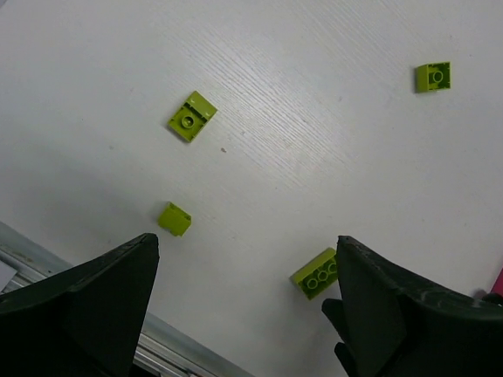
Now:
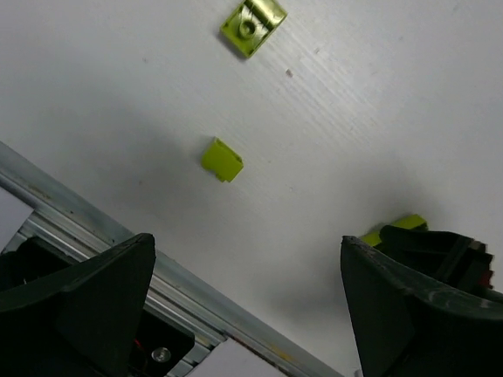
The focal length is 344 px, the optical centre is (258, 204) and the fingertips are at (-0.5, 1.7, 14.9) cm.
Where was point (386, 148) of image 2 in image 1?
[306, 201]
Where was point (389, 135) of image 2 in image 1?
[307, 191]
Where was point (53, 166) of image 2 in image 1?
[34, 232]
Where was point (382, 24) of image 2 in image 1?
[289, 112]
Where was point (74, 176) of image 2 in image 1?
[52, 240]
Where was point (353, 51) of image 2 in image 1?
[269, 131]
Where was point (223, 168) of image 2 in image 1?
[175, 225]
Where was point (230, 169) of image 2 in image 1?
[181, 226]
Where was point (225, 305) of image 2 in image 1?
[187, 344]
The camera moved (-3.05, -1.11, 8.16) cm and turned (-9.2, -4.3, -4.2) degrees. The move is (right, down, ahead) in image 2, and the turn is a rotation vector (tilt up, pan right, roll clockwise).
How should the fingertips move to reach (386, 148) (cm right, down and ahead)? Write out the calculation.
Match in image 1: (306, 201)
Lens distortion: small
Without the rotation = (306, 201) rotated by (9.2, 4.3, 4.2) degrees = (336, 149)
Disparity in x = 336 - 386 = -50 px
Pixels from centre = 336 - 258 = 78 px
Depth = (focal length * move right - pixels from centre * move ahead) / disparity = (344 * (-3.05) - 78 * 8.16) / (-50) = (-1049.2 - 636.48) / (-50) = -1685.68 / (-50) = 33.7 cm
Right of the camera = (x - centre x) * depth / focal length = (386 - 258) * 33.7 / 344 = 12.5 cm
Down from the camera = (y - centre y) * depth / focal length = (148 - 204) * 33.7 / 344 = -5.5 cm
Offset = (right, down, depth) - fingertips = (12.5, -5.5, 33.7) - (-0.5, 1.7, 14.9) = (13.0, -7.2, 18.8) cm
Between the fingers? no
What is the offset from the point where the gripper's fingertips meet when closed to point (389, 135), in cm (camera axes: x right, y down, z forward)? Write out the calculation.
Match in image 1: (307, 191)
Lens distortion: small
Without the rotation = (307, 191) rotated by (9.2, 4.3, 4.2) degrees = (338, 139)
Disparity in x = 338 - 389 = -51 px
Pixels from centre = 338 - 258 = 80 px
Depth = (focal length * move right - pixels from centre * move ahead) / disparity = (344 * (-3.05) - 80 * 8.16) / (-51) = (-1049.2 - 652.8) / (-51) = -1702 / (-51) = 33.4 cm
Right of the camera: about 12.9 cm
Down from the camera: about -6.7 cm
Offset = (right, down, depth) - fingertips = (12.9, -6.7, 33.4) - (-0.5, 1.7, 14.9) = (13.4, -8.4, 18.5) cm
Between the fingers? no
